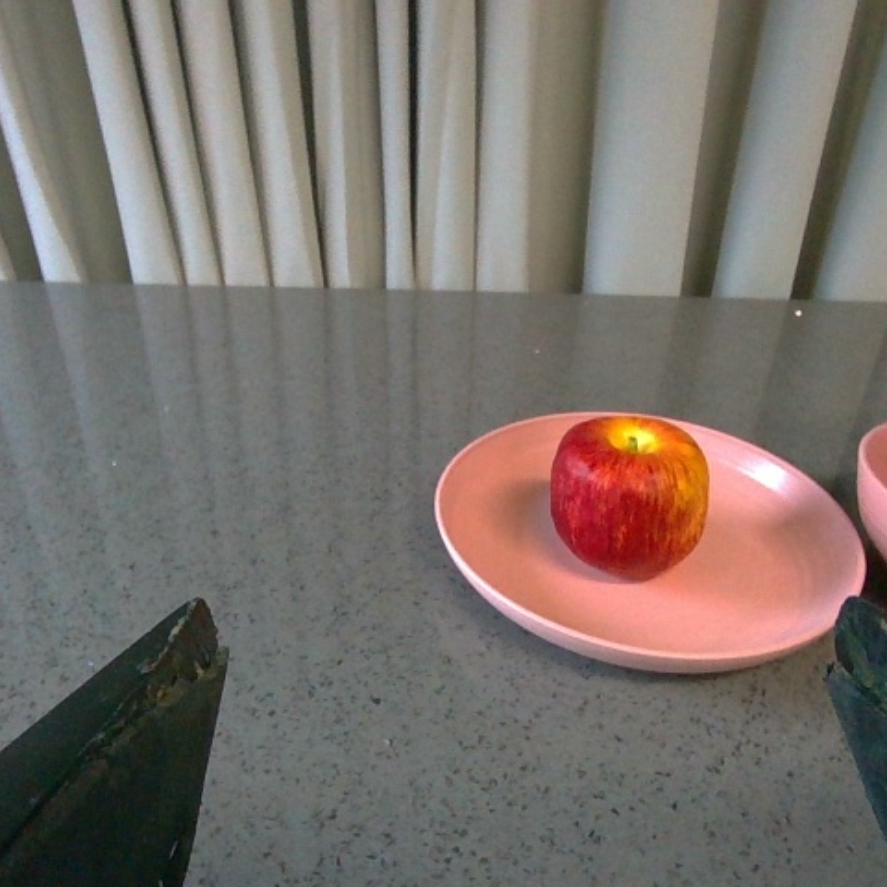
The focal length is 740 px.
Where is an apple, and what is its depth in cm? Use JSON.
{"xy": [631, 494], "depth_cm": 30.1}
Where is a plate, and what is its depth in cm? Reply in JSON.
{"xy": [669, 619], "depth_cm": 31.5}
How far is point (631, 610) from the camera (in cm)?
31.9
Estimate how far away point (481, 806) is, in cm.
24.0
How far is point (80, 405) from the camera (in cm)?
49.8
